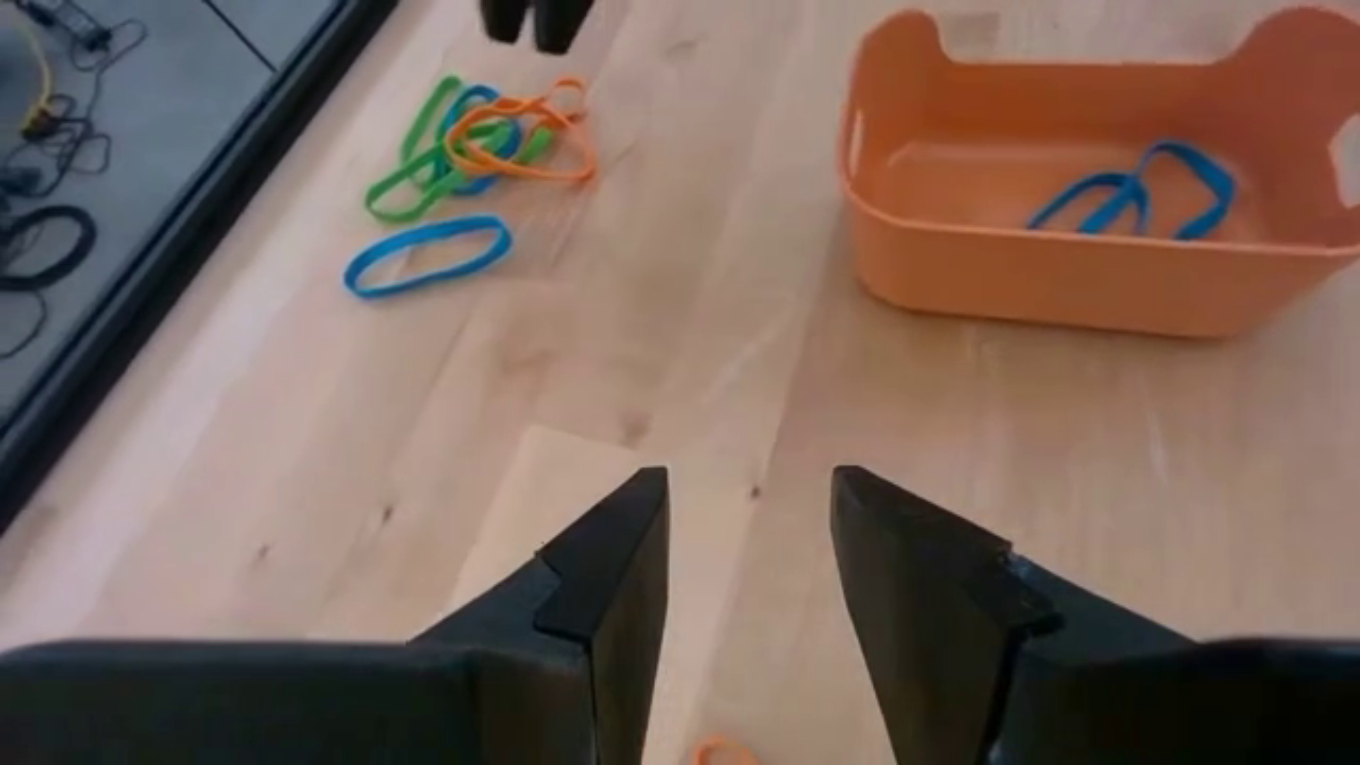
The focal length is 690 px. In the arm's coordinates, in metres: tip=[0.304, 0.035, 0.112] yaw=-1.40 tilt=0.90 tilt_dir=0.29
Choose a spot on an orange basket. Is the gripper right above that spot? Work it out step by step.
Orange basket: at (970, 137)
Going straight down, the gripper lands at: (780, 649)
Error right in the picture ≈ 0.091 m
Error up in the picture ≈ 0.189 m
Picture right, in the arm's axes = (cos(yaw), sin(yaw)) = (cos(-1.40), sin(-1.40)) = (0.170, -0.985)
Picture up, in the arm's axes = (-sin(yaw), cos(yaw)) = (0.985, 0.170)
Move = error right · picture right + error up · picture up = 0.091 · (0.170, -0.985) + 0.189 · (0.985, 0.170) = (0.202, -0.058) m
Goal = tip + move = (0.304, 0.035) + (0.202, -0.058) = (0.506, -0.023) m
Length of the move = √(0.202² + (-0.058)²) = 0.210 m
Lined up (within 0.02 m)? 0.210 ≥ 0.02, so no
